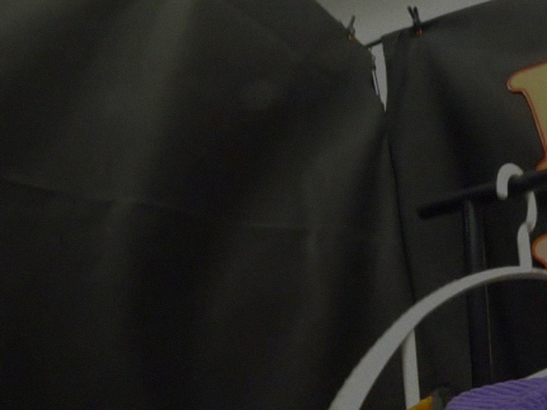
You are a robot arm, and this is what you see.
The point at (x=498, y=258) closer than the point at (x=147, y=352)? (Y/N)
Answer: N
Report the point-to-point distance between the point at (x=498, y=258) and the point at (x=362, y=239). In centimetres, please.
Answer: 26.0
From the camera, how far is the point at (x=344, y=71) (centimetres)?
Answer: 85.5
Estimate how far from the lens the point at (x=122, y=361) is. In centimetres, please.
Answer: 36.4
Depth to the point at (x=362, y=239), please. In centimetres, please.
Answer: 71.2
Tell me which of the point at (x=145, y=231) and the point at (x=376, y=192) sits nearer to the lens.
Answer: point at (x=145, y=231)
